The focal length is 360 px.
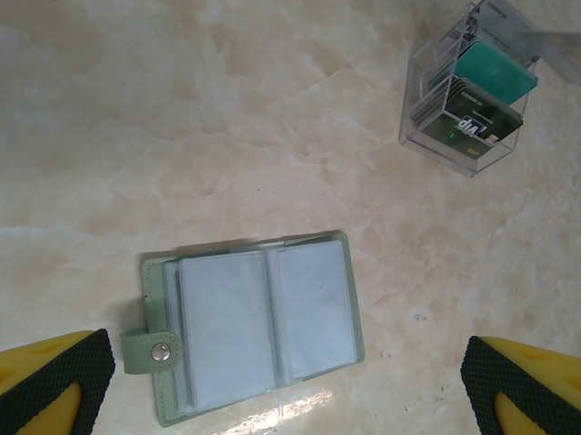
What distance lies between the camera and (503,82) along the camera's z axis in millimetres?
333

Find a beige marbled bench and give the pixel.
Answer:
(181,117)

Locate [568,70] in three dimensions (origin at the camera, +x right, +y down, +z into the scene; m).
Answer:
(0.252, -0.133, 0.329)

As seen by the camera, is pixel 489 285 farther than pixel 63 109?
Yes

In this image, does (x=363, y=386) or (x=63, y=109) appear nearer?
(x=63, y=109)

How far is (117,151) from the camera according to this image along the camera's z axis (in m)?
0.226

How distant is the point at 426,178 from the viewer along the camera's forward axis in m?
0.354

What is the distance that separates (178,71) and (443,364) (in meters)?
0.338

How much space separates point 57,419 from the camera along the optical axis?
0.239ft

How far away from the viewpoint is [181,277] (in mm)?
232

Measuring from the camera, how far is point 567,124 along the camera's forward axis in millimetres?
495

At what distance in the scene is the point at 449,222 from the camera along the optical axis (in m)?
0.362

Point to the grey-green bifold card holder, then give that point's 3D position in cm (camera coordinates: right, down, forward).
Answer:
[250,328], at (-2.8, 7.7, 24.8)

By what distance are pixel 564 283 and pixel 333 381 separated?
355mm

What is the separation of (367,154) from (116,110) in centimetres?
20.4

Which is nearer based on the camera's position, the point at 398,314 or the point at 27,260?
the point at 27,260

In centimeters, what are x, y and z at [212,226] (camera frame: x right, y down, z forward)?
(-5.4, 0.6, 25.0)

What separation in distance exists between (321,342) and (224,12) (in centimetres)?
26.0

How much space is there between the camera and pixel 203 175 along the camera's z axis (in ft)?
0.823
